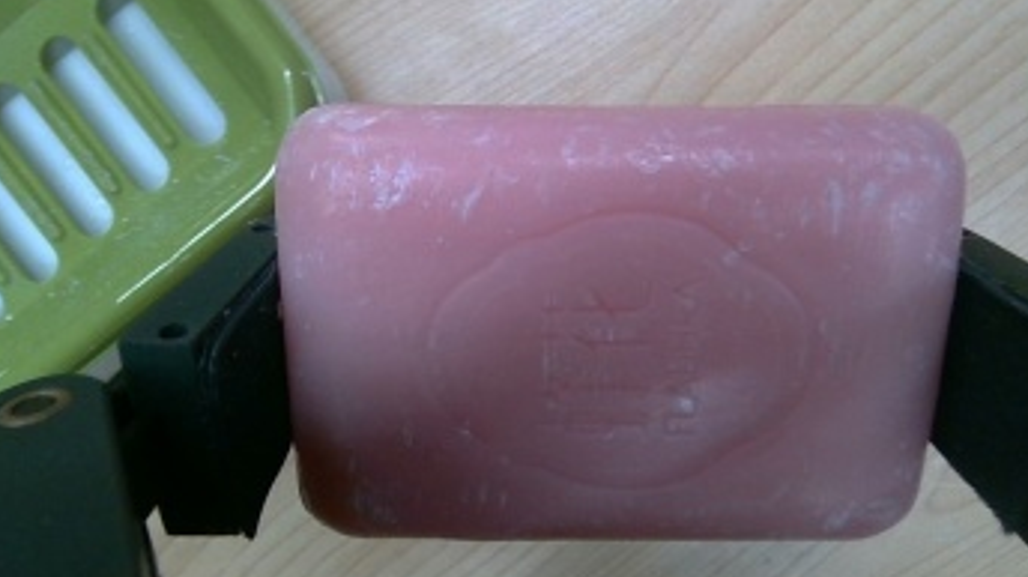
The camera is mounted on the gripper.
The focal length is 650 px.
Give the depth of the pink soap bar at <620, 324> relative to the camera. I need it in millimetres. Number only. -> 69
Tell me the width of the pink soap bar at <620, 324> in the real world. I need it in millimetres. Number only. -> 49
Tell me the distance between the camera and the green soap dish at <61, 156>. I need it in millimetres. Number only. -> 152
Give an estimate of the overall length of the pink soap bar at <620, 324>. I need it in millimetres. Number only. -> 75
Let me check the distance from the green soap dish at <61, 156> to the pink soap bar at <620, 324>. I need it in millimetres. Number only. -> 149
